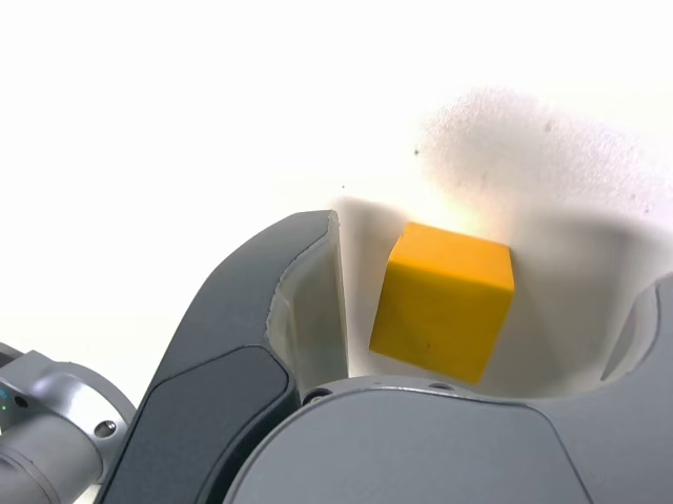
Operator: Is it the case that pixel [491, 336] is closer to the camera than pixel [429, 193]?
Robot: Yes.
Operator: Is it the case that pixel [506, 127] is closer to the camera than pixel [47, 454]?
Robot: Yes.
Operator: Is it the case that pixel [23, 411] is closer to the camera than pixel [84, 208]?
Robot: No.
